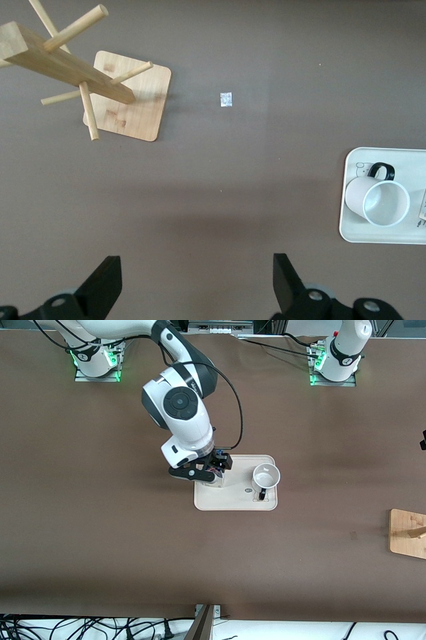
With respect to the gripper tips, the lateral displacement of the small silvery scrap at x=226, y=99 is 1.4 inches right.
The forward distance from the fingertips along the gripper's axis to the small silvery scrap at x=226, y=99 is 16.1 inches.
